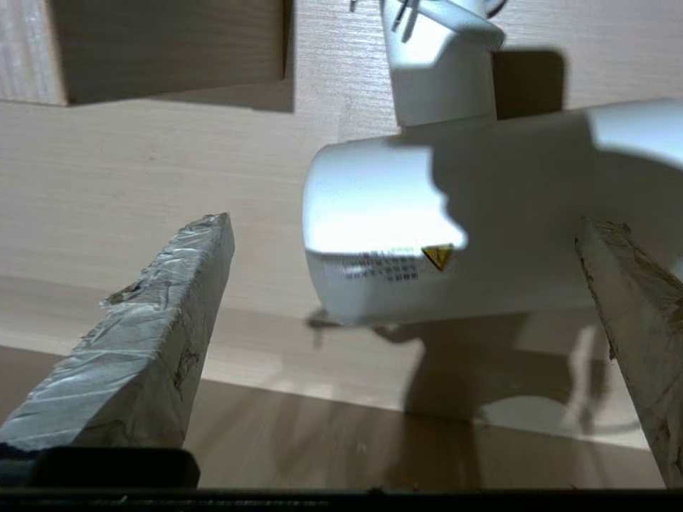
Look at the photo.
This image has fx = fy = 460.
* **the point at x=434, y=67 depth from viewpoint:** 0.144 metres.
* **distance camera to the point at x=425, y=48:** 0.142 metres.
* **the point at x=92, y=430 or the point at x=434, y=120 farther away:** The point at x=434, y=120.
